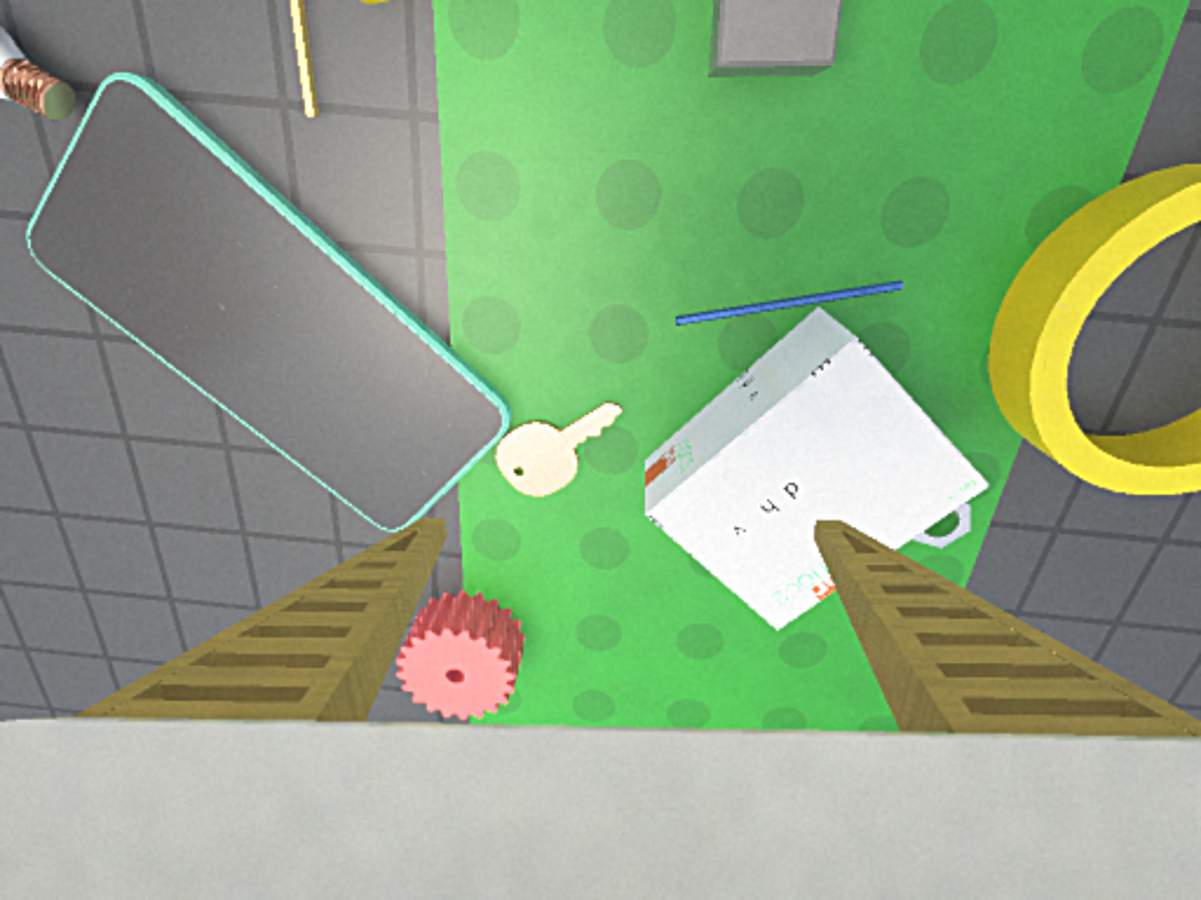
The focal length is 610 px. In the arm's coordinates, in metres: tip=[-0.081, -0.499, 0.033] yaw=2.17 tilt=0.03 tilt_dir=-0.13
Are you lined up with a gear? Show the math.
Gear: pixel (463, 655)
Where the gripper would land: (633, 371)
Offset right in the image ≈ -0.066 m
Offset up in the image ≈ -0.109 m
Image right, in the arm's axes = (cos(yaw), sin(yaw)) = (cos(2.17), sin(2.17)) = (-0.564, 0.826)
Image up, in the arm's axes = (-sin(yaw), cos(yaw)) = (-0.826, -0.564)
Move = offset right * image right + offset up * image up = -0.066 * (-0.564, 0.826) + (-0.109) * (-0.826, -0.564) = (0.127, 0.007) m
Goal = tip + move = (-0.081, -0.499) + (0.127, 0.007) = (0.046, -0.492) m
Distance to move = sqrt(0.127^2 + 0.007^2) = 0.127 m
Lined up (within 0.02 m)? 0.127 >= 0.02, so no
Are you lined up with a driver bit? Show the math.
Driver bit: pixel (789, 303)
Where the gripper would land: (633, 371)
Offset right in the image ≈ 0.049 m
Offset up in the image ≈ 0.024 m
Image right, in the arm's axes = (cos(yaw), sin(yaw)) = (cos(2.17), sin(2.17)) = (-0.564, 0.826)
Image up, in the arm's axes = (-sin(yaw), cos(yaw)) = (-0.826, -0.564)
Move = offset right * image right + offset up * image up = 0.049 * (-0.564, 0.826) + 0.024 * (-0.826, -0.564) = (-0.047, 0.027) m
Goal = tip + move = (-0.081, -0.499) + (-0.047, 0.027) = (-0.128, -0.472) m
Distance to move = sqrt((-0.047)^2 + 0.027^2) = 0.054 m
Lined up (within 0.02 m)? 0.054 >= 0.02, so no
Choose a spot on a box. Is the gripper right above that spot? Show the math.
Box: pixel (803, 467)
Where the gripper would land: (633, 371)
Offset right in the image ≈ 0.051 m
Offset up in the image ≈ -0.016 m
Image right, in the arm's axes = (cos(yaw), sin(yaw)) = (cos(2.17), sin(2.17)) = (-0.564, 0.826)
Image up, in the arm's axes = (-sin(yaw), cos(yaw)) = (-0.826, -0.564)
Move = offset right * image right + offset up * image up = 0.051 * (-0.564, 0.826) + (-0.016) * (-0.826, -0.564) = (-0.016, 0.051) m
Goal = tip + move = (-0.081, -0.499) + (-0.016, 0.051) = (-0.097, -0.448) m
Distance to move = sqrt((-0.016)^2 + 0.051^2) = 0.053 m
Lined up (within 0.02 m)? 0.053 >= 0.02, so no
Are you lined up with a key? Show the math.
Key: pixel (550, 451)
Where the gripper would land: (633, 371)
Offset right in the image ≈ -0.031 m
Offset up in the image ≈ -0.029 m
Image right, in the arm's axes = (cos(yaw), sin(yaw)) = (cos(2.17), sin(2.17)) = (-0.564, 0.826)
Image up, in the arm's axes = (-sin(yaw), cos(yaw)) = (-0.826, -0.564)
Move = offset right * image right + offset up * image up = -0.031 * (-0.564, 0.826) + (-0.029) * (-0.826, -0.564) = (0.041, -0.009) m
Goal = tip + move = (-0.081, -0.499) + (0.041, -0.009) = (-0.040, -0.508) m
Distance to move = sqrt(0.041^2 + (-0.009)^2) = 0.042 m
Lined up (within 0.02 m)? 0.042 >= 0.02, so no
